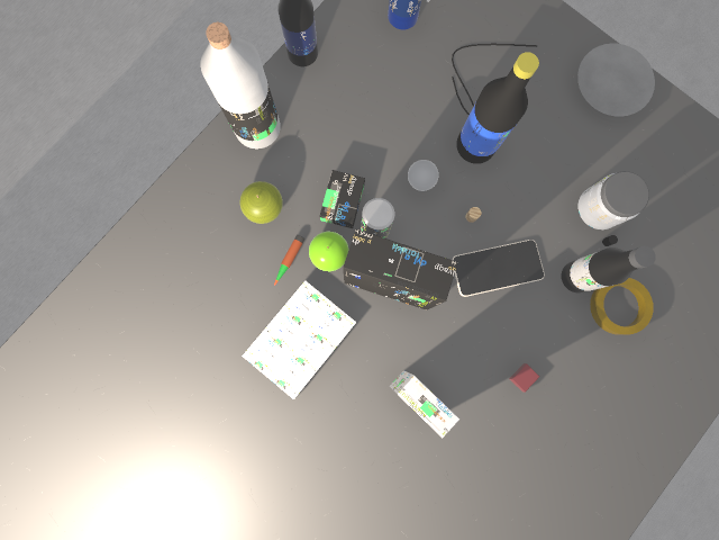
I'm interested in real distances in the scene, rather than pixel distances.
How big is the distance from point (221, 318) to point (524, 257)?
56.5 cm

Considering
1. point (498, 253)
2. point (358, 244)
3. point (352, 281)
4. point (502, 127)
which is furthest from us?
point (498, 253)

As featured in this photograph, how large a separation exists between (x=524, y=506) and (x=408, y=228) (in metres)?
0.531

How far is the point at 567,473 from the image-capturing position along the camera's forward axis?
94.3 centimetres

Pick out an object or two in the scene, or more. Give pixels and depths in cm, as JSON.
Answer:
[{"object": "box", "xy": [425, 403], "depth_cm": 79.5}, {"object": "plate", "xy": [616, 80], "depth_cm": 104.4}, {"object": "ball", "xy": [422, 174], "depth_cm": 95.7}, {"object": "book", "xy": [299, 340], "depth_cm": 94.1}]

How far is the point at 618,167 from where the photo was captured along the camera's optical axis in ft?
3.358

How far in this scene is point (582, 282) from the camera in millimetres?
918

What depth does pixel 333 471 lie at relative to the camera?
937 millimetres

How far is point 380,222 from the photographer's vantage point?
86.3cm

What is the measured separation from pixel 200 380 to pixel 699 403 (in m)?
0.897

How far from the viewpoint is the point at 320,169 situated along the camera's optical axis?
3.322 ft

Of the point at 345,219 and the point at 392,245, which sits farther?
the point at 345,219

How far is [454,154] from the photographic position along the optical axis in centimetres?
102.1

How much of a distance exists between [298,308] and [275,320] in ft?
0.144

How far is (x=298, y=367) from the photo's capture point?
0.934 metres

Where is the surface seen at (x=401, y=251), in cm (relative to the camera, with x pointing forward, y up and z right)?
(78.6, 2.7, 6.2)

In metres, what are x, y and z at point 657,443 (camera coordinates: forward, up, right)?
(0.953, -0.309, 0.531)

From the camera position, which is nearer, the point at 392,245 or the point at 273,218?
the point at 392,245
